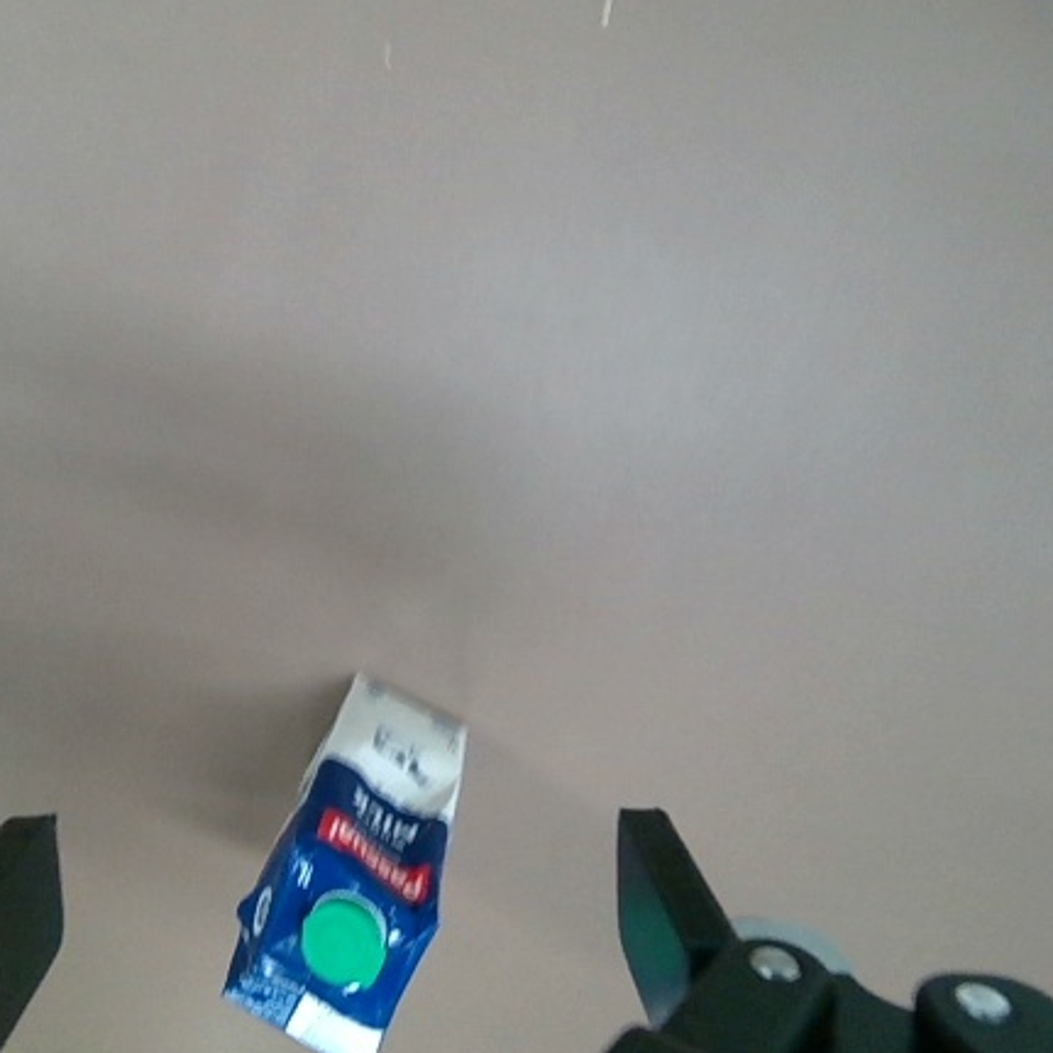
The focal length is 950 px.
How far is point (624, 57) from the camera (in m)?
0.511
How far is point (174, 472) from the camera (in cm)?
55.7
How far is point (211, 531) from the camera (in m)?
0.561
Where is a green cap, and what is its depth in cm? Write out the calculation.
Pixel: (343, 929)
Opposite edges: (343, 892), (343, 985)
Size in pixels = 985 - 892 = 93 px
Physical size ≈ 3.7 cm
Distance from the camera = focal length * physical size / size in pixels = 950 * 3.7 / 93 = 37.8 cm
